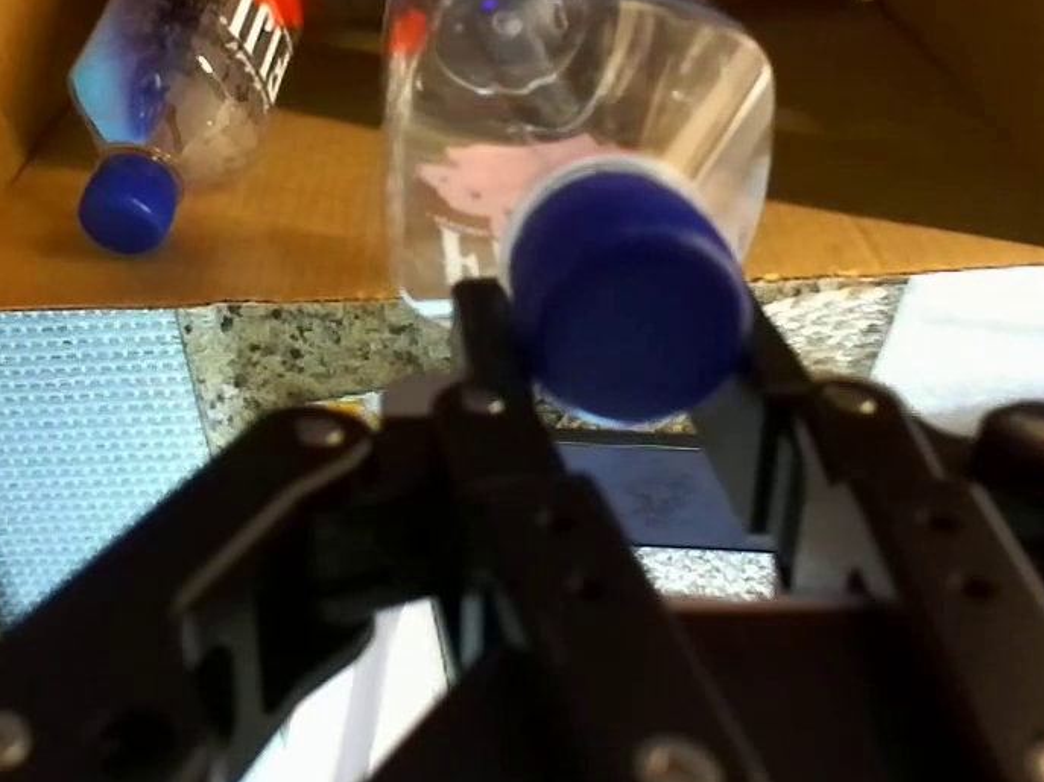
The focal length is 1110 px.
the blue cap at column 128, row 205 real width:
0.03 meters
the blue cap at column 128, row 205 range from camera:
0.37 meters
